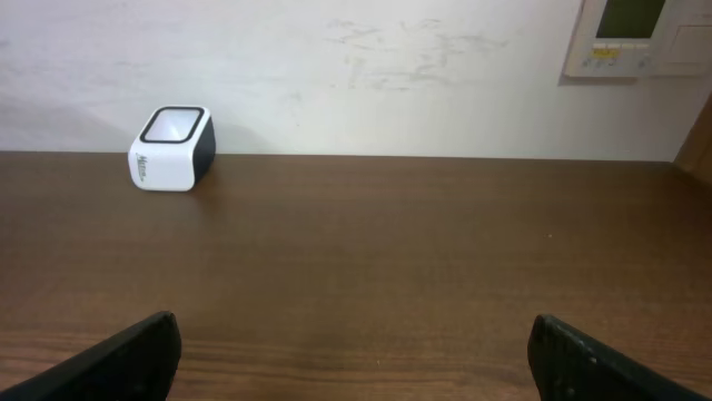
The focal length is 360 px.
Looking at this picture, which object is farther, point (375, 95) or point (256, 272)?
point (375, 95)

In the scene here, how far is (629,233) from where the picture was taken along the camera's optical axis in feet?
1.447

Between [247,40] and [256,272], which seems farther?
[247,40]

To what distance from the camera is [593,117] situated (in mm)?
606

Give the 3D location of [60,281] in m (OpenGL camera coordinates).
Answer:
(-0.286, -0.080, -0.349)

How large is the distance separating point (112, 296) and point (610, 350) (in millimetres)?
384

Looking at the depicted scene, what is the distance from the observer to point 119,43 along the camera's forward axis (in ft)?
1.791

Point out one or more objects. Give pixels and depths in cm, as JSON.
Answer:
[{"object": "greenish display", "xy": [634, 32], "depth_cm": 53.8}]

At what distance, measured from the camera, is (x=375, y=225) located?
1.459 feet

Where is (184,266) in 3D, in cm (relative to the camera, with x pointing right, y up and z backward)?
(-17.4, -7.0, -37.2)

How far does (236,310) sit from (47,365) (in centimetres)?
13.9

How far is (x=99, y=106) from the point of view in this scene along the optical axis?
0.594 meters

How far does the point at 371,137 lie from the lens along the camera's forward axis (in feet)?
2.045

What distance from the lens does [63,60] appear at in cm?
55.8

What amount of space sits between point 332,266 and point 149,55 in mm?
451

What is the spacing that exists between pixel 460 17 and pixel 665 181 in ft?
1.387

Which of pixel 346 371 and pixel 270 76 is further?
pixel 270 76

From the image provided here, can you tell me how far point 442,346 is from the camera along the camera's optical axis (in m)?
0.291
